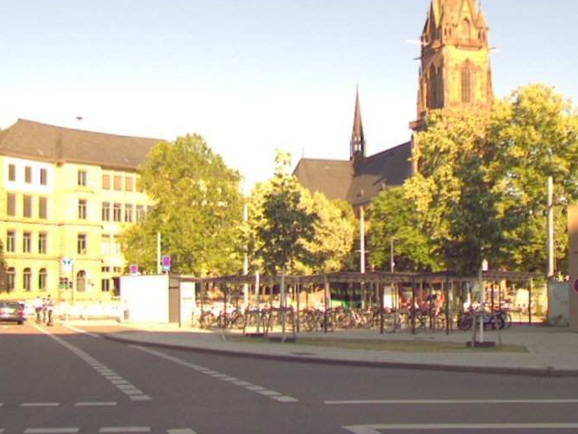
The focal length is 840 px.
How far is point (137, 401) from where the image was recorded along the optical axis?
1081cm

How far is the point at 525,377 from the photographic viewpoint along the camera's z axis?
15.0 meters

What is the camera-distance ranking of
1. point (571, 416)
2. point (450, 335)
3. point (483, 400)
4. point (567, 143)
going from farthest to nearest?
point (567, 143) → point (450, 335) → point (483, 400) → point (571, 416)

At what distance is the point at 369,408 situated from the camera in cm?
1009

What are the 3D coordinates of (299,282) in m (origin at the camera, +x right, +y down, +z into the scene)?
(0.48, 2.89, 37.82)

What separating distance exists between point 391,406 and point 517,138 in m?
68.4

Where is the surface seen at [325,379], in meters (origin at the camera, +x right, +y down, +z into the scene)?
(0.62, 2.71, 14.30)

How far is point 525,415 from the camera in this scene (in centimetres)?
950

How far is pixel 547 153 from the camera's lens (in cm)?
7790

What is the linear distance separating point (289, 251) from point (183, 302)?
953 inches

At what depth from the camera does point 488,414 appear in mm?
9709

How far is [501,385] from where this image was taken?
13640mm

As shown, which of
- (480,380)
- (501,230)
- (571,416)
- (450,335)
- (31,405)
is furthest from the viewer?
(450,335)

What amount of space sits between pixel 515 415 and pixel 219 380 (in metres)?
5.76

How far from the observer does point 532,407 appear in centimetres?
1017

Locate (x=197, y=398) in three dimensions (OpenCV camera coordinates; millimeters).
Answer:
(-1206, 2358, 11047)

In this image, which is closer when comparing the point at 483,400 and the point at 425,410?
the point at 425,410

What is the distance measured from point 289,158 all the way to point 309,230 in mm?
2457

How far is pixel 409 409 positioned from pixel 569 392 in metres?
3.49

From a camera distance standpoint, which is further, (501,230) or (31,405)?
(501,230)

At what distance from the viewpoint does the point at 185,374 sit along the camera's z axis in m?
15.1

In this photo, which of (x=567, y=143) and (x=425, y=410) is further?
(x=567, y=143)

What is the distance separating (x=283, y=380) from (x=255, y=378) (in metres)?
0.65
